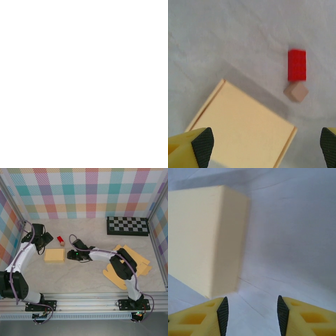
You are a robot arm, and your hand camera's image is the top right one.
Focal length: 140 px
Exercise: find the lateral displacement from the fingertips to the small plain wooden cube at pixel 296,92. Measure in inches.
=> That's 2.2in right.
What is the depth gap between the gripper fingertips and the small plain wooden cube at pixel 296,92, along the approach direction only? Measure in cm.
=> The small plain wooden cube at pixel 296,92 is 16.1cm ahead.
